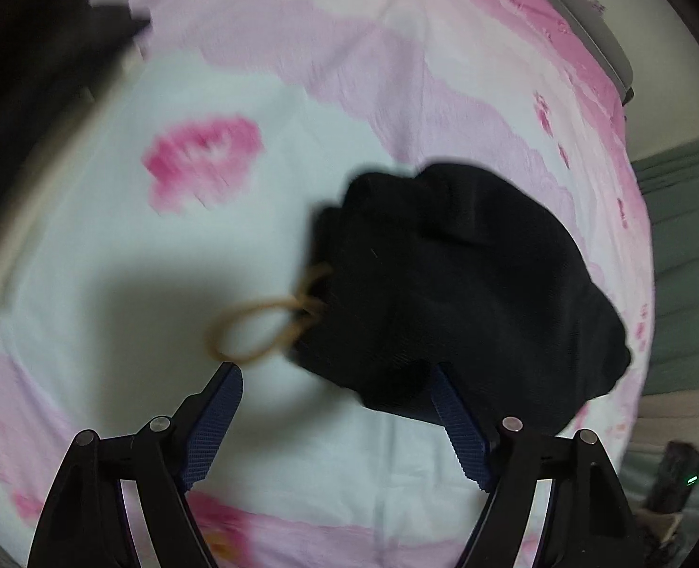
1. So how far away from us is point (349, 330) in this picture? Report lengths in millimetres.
127 mm
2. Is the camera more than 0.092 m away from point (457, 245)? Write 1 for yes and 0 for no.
1
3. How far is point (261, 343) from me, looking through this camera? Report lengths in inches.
5.4 in
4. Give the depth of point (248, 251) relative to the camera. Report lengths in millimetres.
137 mm
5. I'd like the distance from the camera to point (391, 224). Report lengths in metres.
0.132 m
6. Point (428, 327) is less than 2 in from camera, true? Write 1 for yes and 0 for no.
0
